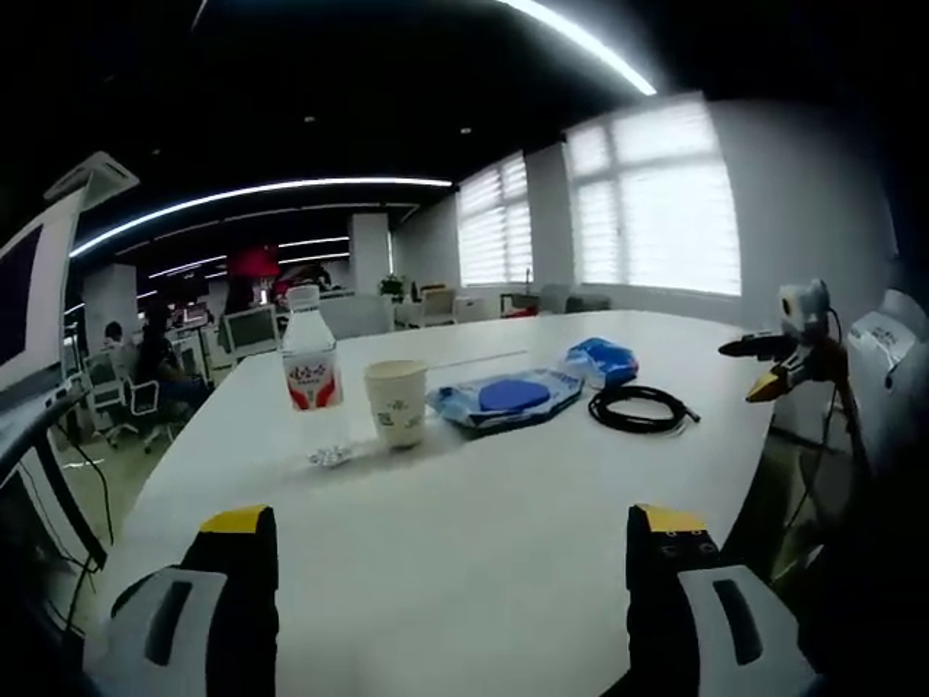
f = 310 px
Input: what length is the paper cup
[cm]
Output: ~9.8 centimetres
Input: Measure the width of the paper cup from the image. [cm]
Output: ~5.6 centimetres
Input: how far is it the paper cup at (395, 384) to the blue disc at (508, 395)
[cm]
Output: ~17.9 centimetres
